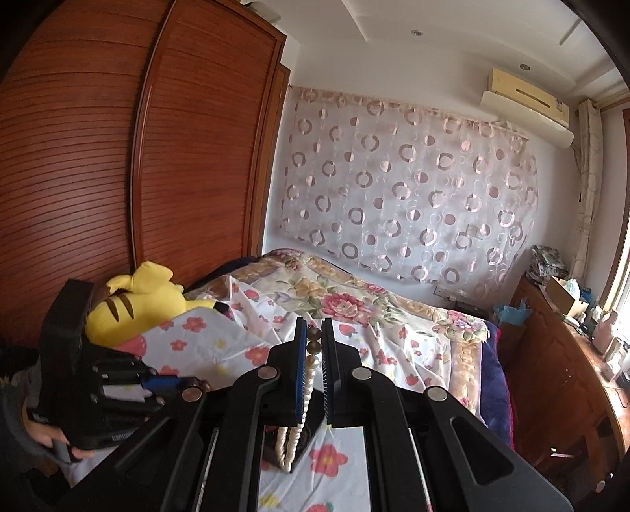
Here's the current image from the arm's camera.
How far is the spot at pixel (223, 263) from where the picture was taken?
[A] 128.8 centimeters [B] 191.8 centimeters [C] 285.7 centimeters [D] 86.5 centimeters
[A]
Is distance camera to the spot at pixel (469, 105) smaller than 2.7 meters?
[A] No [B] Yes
[B]
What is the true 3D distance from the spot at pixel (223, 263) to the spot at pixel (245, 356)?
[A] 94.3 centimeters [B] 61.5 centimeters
[A]
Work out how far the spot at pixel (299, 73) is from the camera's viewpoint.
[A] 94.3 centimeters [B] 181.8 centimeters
[B]
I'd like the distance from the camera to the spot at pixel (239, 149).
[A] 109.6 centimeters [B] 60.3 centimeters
[A]
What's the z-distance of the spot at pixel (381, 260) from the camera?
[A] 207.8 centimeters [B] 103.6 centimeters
[A]
